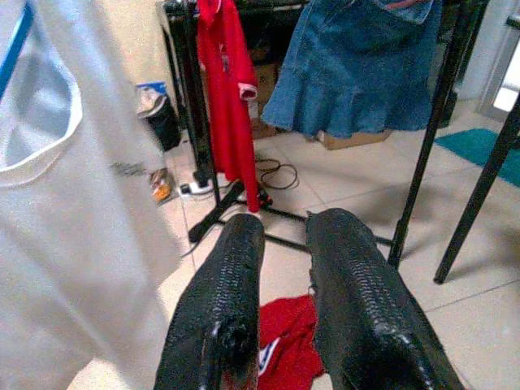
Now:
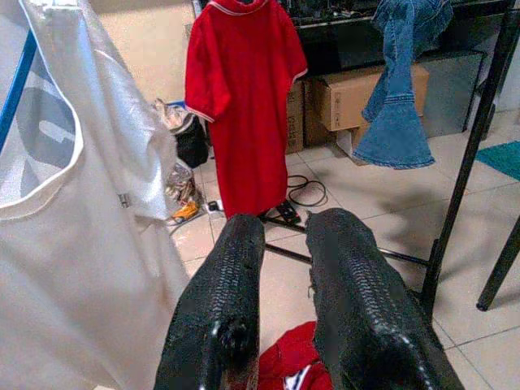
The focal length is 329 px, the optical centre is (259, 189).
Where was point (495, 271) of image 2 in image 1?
[449, 248]
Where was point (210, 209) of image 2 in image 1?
[183, 192]
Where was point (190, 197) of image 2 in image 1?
[162, 181]
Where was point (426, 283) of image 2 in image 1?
[389, 261]
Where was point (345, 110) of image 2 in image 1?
hidden
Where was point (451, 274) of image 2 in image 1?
[412, 251]
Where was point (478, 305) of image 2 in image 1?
[434, 279]
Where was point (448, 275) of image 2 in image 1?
[409, 252]
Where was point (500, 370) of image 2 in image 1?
[450, 335]
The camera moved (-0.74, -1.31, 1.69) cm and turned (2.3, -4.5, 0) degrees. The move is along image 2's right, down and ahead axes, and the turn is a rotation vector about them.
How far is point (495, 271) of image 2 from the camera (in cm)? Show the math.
Same point in image 1: (449, 248)
Lens distortion: small
Without the rotation = (449, 248) rotated by (-2.3, 4.5, 0) degrees = (487, 265)
Shift in x = 487 - 495 = -8 px, too small to triangulate
Depth by eye ~ 78.5 cm
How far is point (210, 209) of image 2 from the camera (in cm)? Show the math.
Same point in image 1: (183, 192)
Lens distortion: small
Without the rotation = (183, 192) rotated by (-2.3, 4.5, 0) degrees = (210, 205)
Shift in y = 205 - 209 = -4 px, too small to triangulate
Depth by eye ~ 129.5 cm
